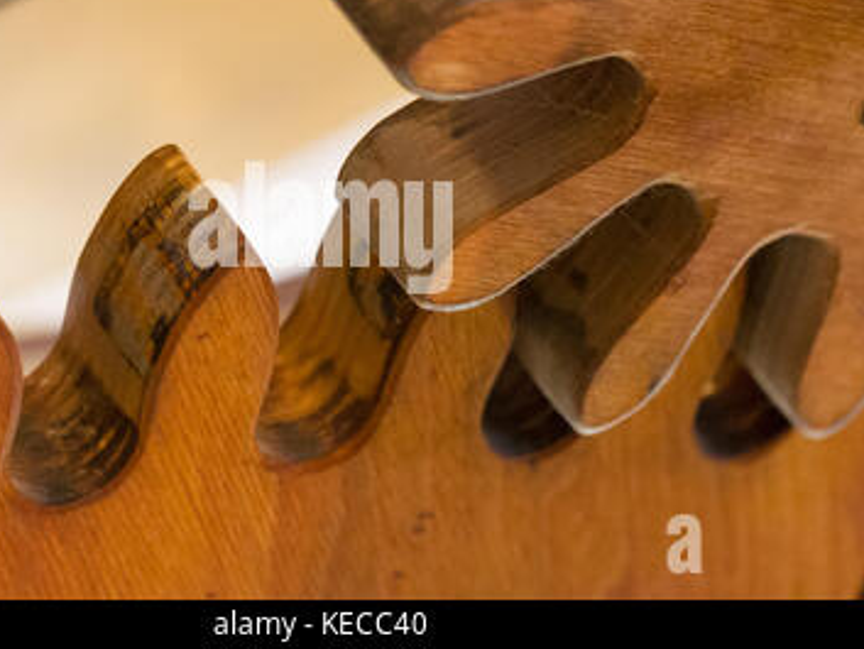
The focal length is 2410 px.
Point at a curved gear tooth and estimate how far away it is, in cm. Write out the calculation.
Pixel: (121, 334)
Endpoints: (42, 500), (197, 175)
Size in the image = √((197 − 42)² + (500 − 175)²) = 360 px
True size ≈ 7.5 cm
Depth = focal length × true size / size in the image = 2410 × 7.5 / 360 = 50.2 cm
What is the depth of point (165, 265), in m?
0.491
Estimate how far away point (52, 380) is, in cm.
51.8
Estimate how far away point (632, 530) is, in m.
0.567
